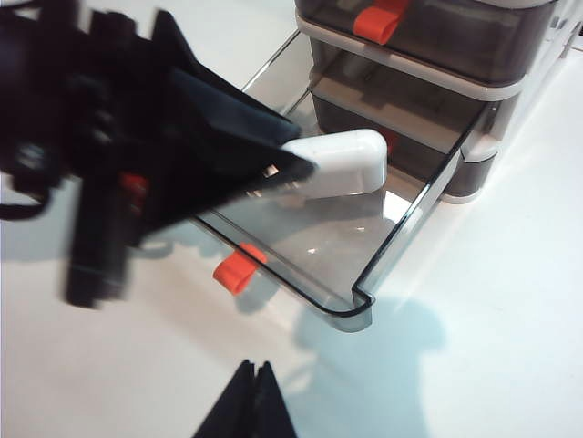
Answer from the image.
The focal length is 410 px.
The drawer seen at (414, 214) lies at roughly 18.8 cm from the camera.
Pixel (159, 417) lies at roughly 24.9 cm from the camera.
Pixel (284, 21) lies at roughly 39.7 cm from the camera.
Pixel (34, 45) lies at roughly 12.9 cm from the camera.
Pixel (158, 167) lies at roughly 16.4 cm from the camera.
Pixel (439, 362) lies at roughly 23.8 cm from the camera.
